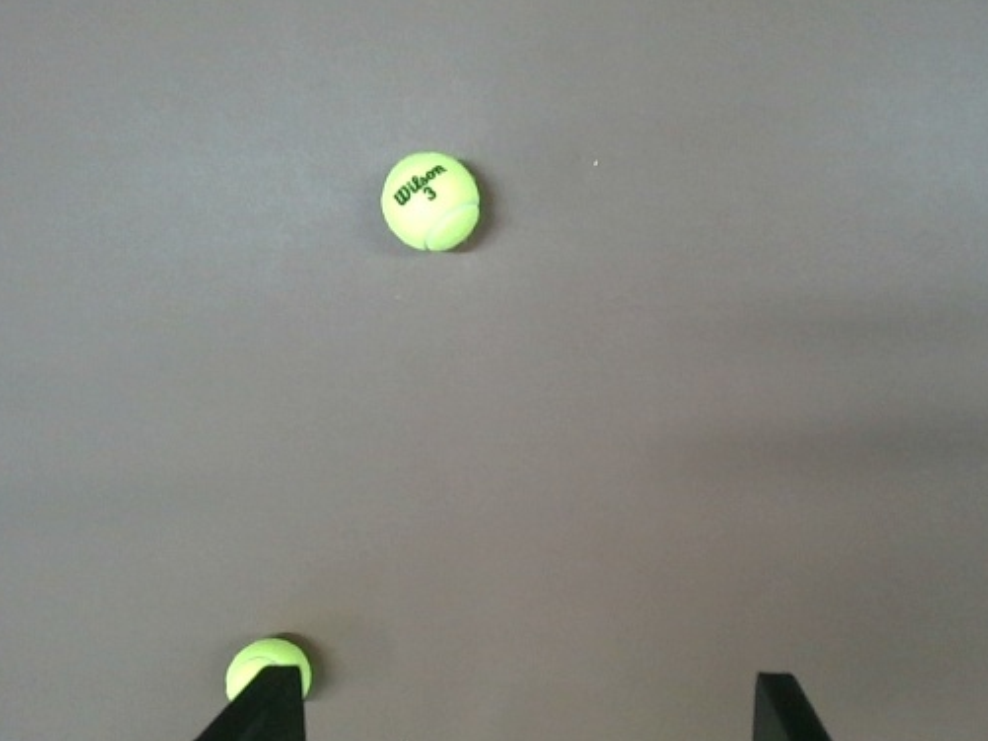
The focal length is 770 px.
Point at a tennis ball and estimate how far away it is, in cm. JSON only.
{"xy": [428, 190], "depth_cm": 52.0}
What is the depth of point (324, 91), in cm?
56.2
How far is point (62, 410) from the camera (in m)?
0.625
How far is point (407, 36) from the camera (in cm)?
55.2
